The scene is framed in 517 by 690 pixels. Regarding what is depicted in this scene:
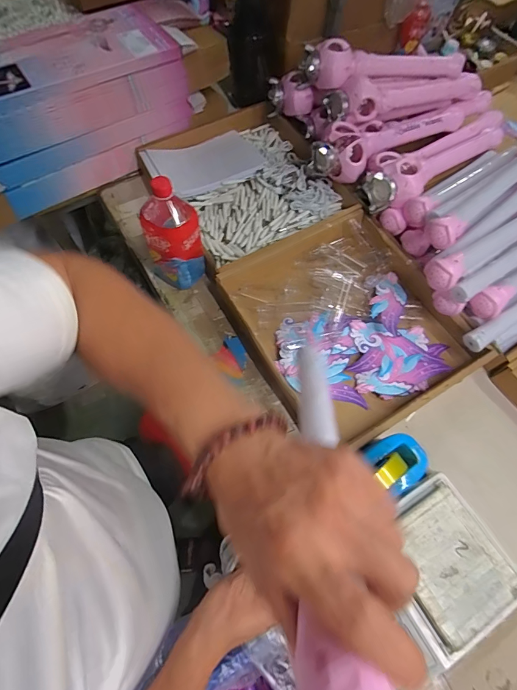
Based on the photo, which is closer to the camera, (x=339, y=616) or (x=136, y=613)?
(x=339, y=616)

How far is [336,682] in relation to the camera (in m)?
0.131

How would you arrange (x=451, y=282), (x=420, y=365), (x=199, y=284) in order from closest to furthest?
(x=451, y=282) → (x=420, y=365) → (x=199, y=284)

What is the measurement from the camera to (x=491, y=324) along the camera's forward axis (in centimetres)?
61.1

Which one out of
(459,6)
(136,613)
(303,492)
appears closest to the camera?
(303,492)

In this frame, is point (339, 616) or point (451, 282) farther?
point (451, 282)

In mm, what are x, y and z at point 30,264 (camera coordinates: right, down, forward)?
(-154, -55, 249)

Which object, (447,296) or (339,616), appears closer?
(339,616)

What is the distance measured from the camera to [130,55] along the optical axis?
2.235ft

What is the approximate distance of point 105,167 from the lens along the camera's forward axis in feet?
2.628

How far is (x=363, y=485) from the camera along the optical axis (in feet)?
0.612

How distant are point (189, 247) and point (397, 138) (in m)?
0.526

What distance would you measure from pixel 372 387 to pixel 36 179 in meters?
0.766

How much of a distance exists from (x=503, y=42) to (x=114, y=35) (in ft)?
3.629

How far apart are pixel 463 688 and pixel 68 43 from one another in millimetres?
1200

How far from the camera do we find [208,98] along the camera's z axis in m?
0.843

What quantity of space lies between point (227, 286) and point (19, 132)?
1.501 feet

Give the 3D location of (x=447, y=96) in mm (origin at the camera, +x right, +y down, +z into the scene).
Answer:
(440, -577, 856)

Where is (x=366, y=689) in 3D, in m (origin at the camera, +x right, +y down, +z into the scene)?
(0.038, 0.120, 0.128)

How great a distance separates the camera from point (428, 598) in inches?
17.83

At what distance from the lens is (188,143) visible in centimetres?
85.7

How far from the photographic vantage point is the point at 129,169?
0.839 m

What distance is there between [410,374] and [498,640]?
0.388 meters
